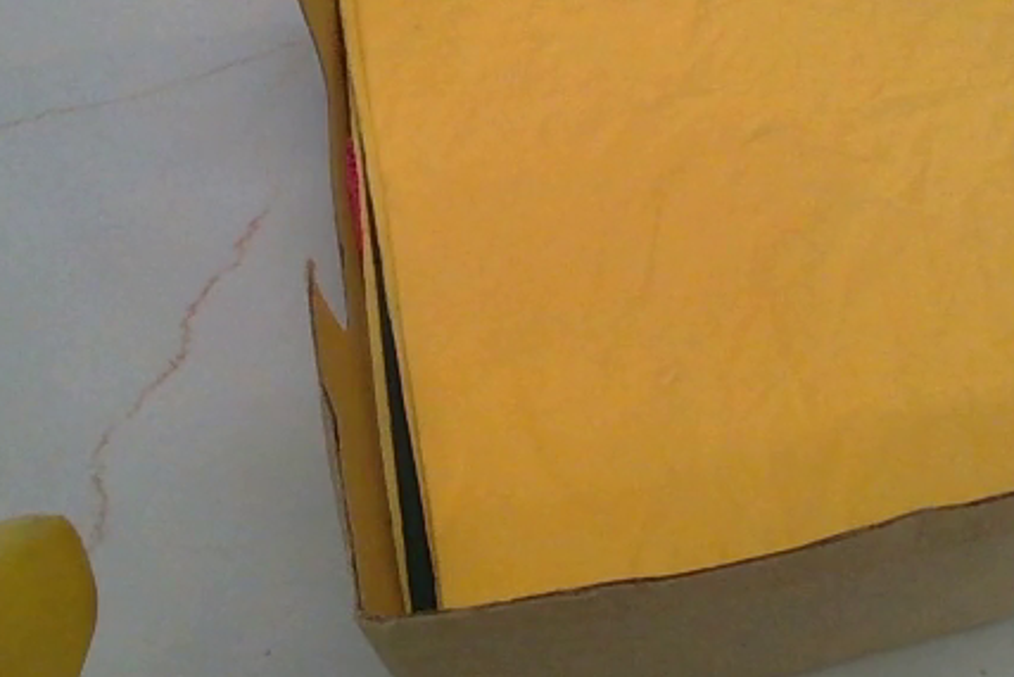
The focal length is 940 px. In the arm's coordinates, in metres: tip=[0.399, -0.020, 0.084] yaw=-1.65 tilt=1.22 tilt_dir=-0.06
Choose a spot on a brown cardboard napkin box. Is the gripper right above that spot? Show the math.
Brown cardboard napkin box: at (544, 666)
Where the gripper would land: (565, 635)
Error right in the image ≈ -0.003 m
Error up in the image ≈ 0.001 m
Image right, in the arm's axes = (cos(yaw), sin(yaw)) = (cos(-1.65), sin(-1.65)) = (-0.079, -0.997)
Image up, in the arm's axes = (-sin(yaw), cos(yaw)) = (0.997, -0.079)
Move = error right × image right + error up × image up = -0.003 × (-0.079, -0.997) + 0.001 × (0.997, -0.079) = (0.001, 0.003) m
Goal = tip + move = (0.399, -0.020) + (0.001, 0.003) = (0.400, -0.017) m
Distance to move = √(0.001² + 0.003²) = 0.003 m
Lined up (within 0.02 m)? 0.003 < 0.02, so yes
